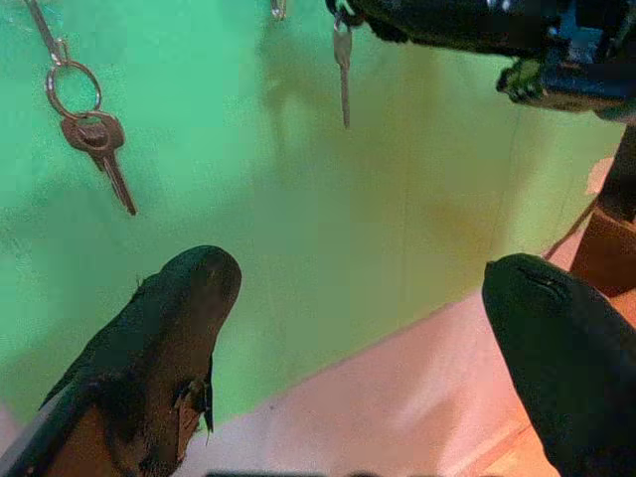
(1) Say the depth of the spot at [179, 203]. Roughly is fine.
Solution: roughly 22 centimeters
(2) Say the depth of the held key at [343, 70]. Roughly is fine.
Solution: roughly 23 centimeters
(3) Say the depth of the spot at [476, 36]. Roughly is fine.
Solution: roughly 13 centimeters
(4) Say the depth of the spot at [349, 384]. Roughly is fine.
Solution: roughly 40 centimeters
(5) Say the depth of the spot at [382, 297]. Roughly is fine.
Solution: roughly 35 centimeters
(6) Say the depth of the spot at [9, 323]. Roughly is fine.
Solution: roughly 20 centimeters
